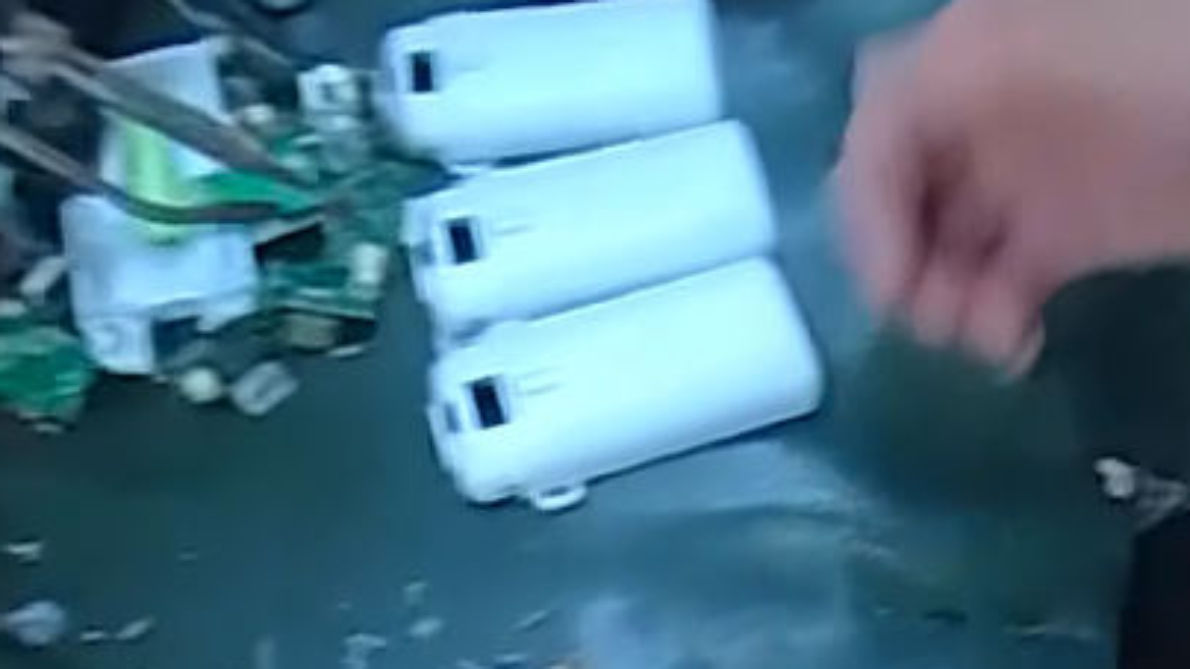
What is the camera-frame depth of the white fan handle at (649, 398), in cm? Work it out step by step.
Edge pixels: (432, 441), (813, 338)
Real span across the view ≈ 10.1 cm
Span in pixels = √((813 - 432)² + (441 - 338)²) = 395 px
Focal length ≈ 1680 px
Depth = focal length × real span / span in pixels = 1680 × 10.1 / 395 = 43.0 cm
